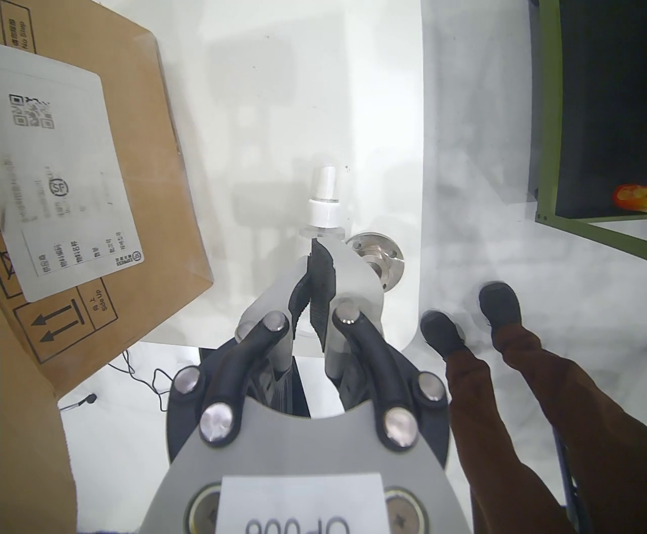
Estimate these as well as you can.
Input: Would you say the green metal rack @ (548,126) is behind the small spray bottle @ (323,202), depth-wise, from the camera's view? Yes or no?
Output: yes
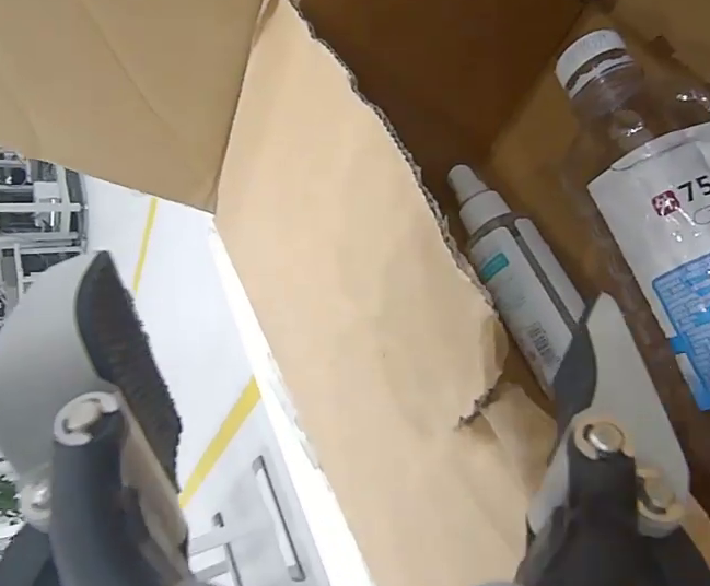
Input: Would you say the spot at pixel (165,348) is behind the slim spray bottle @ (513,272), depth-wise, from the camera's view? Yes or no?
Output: yes
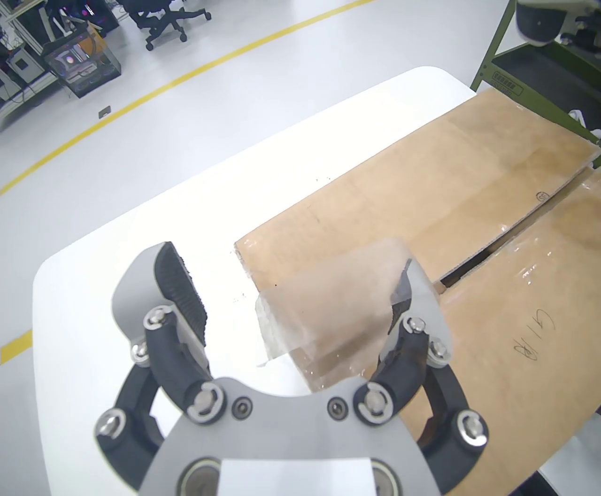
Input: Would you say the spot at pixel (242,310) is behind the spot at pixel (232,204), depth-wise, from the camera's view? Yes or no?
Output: no
